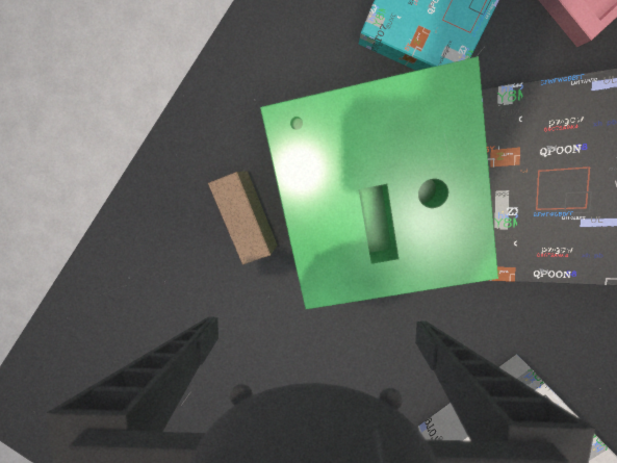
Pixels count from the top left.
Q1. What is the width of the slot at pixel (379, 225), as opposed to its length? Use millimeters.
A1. 16

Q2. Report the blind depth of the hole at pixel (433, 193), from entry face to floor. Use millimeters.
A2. 22

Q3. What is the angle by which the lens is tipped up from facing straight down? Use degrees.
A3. 13

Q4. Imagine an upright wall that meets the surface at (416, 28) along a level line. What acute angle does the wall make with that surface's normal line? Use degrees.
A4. 0

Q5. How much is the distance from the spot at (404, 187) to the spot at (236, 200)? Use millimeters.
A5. 113

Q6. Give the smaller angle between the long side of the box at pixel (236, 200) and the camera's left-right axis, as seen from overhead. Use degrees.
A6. 70

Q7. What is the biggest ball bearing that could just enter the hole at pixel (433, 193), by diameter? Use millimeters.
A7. 16

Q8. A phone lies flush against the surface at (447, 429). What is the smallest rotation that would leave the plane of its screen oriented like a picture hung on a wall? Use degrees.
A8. 0

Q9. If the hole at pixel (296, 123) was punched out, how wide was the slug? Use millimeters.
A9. 7

